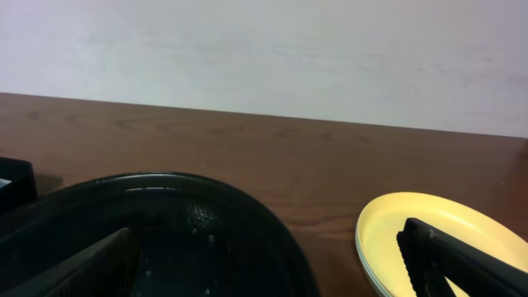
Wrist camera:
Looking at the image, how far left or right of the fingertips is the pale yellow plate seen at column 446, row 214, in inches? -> Estimate: 9.3 inches to the right.
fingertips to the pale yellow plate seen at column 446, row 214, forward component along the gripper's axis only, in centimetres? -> Estimated 20.3 centimetres.
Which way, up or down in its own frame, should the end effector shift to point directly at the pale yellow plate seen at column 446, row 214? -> Go down.
